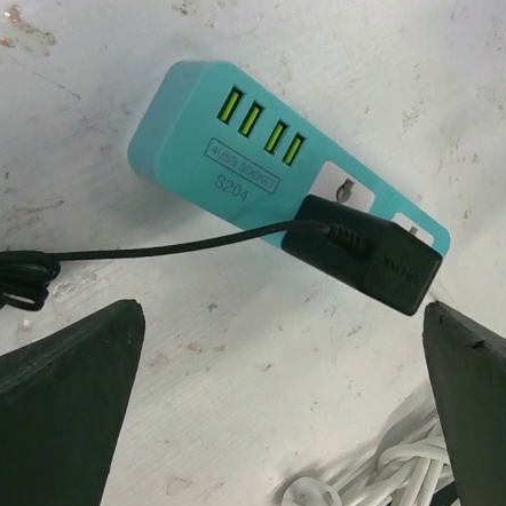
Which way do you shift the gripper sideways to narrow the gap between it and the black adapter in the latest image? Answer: right
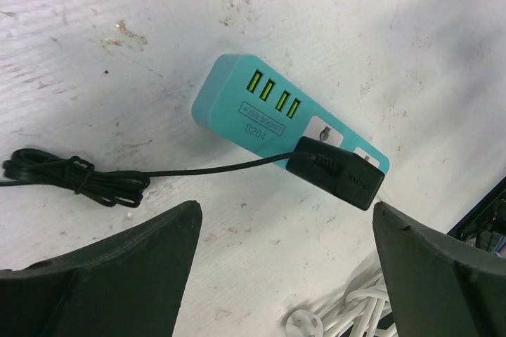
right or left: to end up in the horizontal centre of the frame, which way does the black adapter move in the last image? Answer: left
